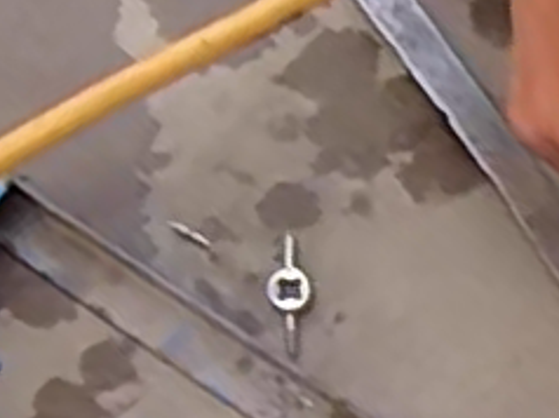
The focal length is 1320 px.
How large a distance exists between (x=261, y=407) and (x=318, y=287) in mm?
55

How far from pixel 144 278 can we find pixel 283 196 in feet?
0.222

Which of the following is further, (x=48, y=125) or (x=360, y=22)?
(x=360, y=22)

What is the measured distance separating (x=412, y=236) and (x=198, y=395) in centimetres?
11.1

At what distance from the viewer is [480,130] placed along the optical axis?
0.551 m

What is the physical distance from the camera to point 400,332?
1.773 feet

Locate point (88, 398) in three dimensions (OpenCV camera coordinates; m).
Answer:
(-0.079, 0.078, 0.538)

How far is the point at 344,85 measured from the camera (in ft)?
1.869

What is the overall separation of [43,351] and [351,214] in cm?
14.0

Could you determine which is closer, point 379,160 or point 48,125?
point 48,125

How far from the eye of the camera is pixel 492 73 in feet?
1.911

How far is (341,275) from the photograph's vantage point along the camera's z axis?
21.56 inches

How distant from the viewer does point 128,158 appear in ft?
1.837

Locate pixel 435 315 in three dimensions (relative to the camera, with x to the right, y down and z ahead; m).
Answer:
(0.064, 0.044, 0.543)

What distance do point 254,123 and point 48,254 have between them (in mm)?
103

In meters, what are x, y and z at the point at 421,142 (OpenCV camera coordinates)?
(0.060, -0.028, 0.563)

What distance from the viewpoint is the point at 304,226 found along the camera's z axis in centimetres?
55.4

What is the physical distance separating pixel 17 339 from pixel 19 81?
0.112 metres

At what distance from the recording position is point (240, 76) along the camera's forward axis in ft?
1.863

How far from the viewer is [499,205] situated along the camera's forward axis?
555 millimetres
